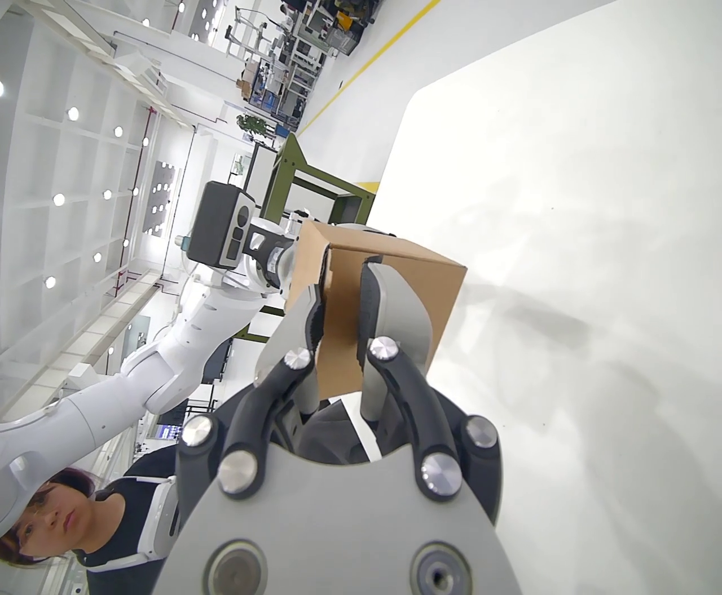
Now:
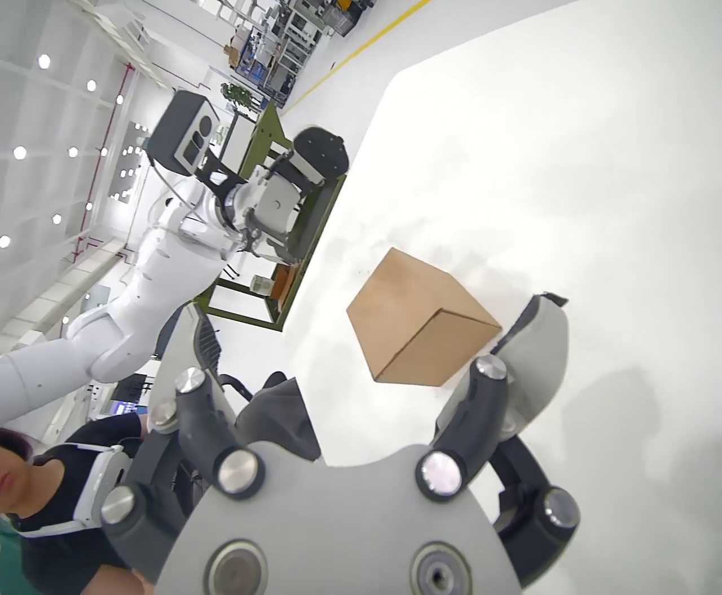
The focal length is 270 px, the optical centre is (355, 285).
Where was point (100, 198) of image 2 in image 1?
[136, 234]
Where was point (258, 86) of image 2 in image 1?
[271, 114]
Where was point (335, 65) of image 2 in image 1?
[343, 84]
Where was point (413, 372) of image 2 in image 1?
hidden
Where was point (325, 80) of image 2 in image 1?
[334, 100]
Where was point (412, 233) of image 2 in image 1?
[453, 254]
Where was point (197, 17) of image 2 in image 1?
[208, 57]
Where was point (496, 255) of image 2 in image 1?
[550, 275]
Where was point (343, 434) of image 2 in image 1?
hidden
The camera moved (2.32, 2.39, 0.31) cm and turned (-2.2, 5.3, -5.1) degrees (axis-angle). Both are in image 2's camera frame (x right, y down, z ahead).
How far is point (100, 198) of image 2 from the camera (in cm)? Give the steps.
Match in image 1: (136, 234)
Lens distortion: too large to triangulate
Estimated depth: about 505.0 cm
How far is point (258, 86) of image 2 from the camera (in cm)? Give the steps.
Match in image 1: (271, 114)
Lens distortion: too large to triangulate
Estimated depth: about 428.3 cm
